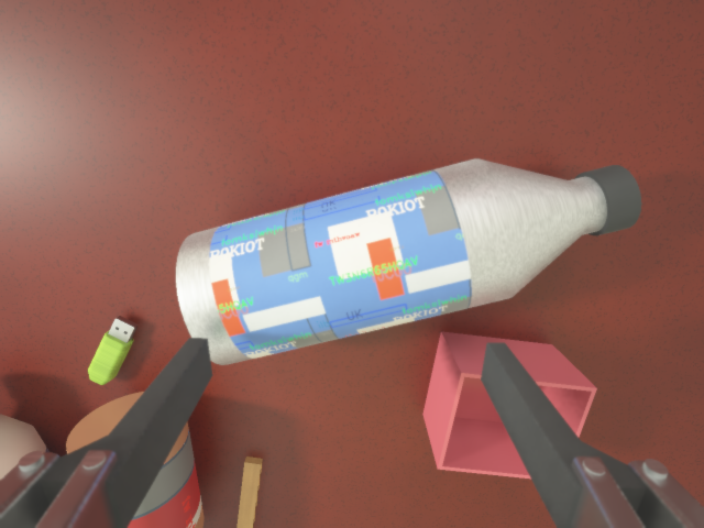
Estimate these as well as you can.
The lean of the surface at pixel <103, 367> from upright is 89 degrees.
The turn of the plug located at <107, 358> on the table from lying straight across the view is 58 degrees.
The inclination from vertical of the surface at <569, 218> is 62 degrees.
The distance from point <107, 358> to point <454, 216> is 21.5 cm.
